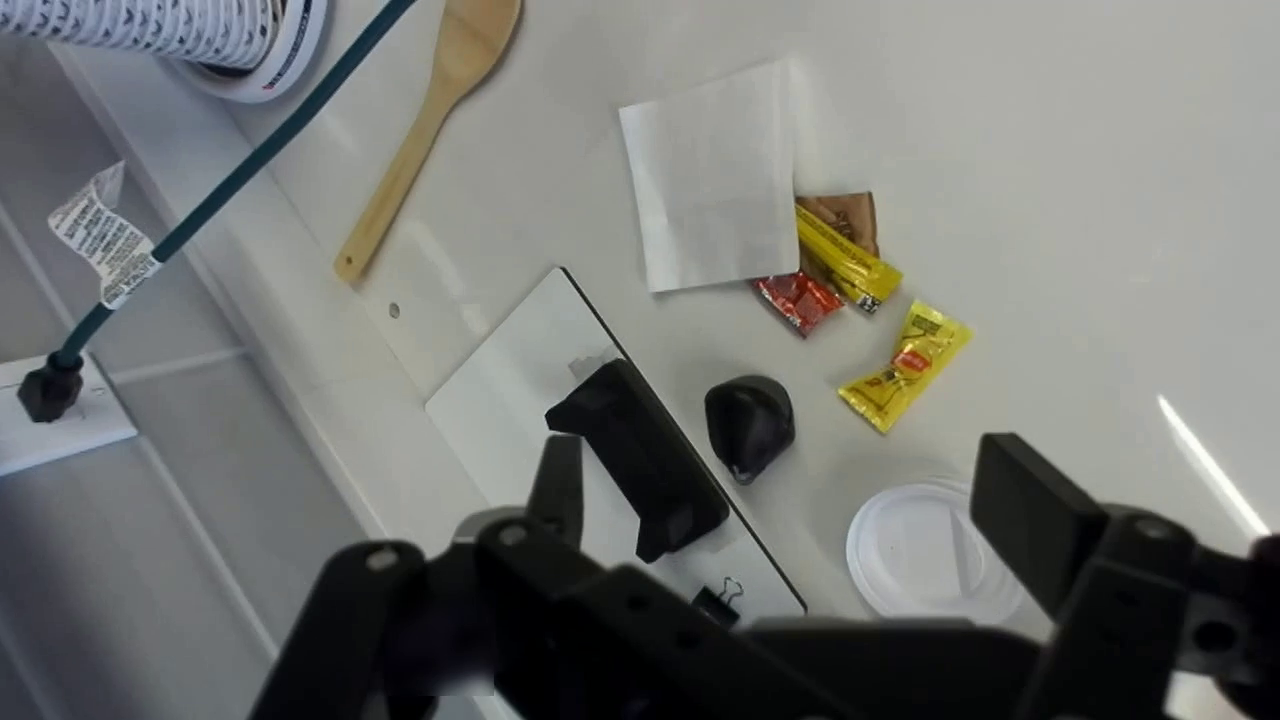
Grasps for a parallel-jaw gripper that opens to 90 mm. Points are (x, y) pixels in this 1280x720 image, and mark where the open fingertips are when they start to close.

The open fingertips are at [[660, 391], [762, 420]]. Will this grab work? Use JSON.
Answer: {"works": false, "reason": "finger_hits_object"}

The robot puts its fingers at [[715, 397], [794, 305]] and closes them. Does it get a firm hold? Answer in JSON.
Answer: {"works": false, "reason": "finger_hits_object"}

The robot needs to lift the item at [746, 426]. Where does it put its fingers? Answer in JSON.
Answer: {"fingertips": [[710, 368], [792, 469]]}

